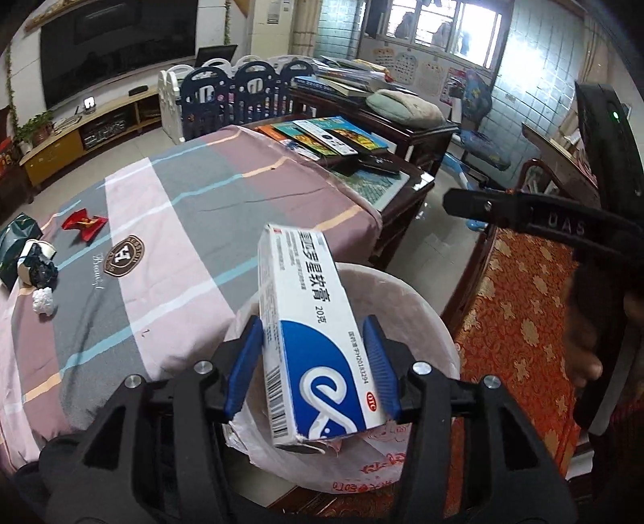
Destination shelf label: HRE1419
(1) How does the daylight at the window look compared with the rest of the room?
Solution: The window is very bright and washed out, while the rest of the room is more moderately lit.
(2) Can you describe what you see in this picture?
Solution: A gripper with blue-lined fingers is around a white and blue box above a bag-lined bin, beside a striped cloth-covered table in a home with a TV, chairs and a stack of books.
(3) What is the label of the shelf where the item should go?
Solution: The destination shelf label is HRE1419.
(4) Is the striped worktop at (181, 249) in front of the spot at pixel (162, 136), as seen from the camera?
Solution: Yes
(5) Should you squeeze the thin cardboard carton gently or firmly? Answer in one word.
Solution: Gently
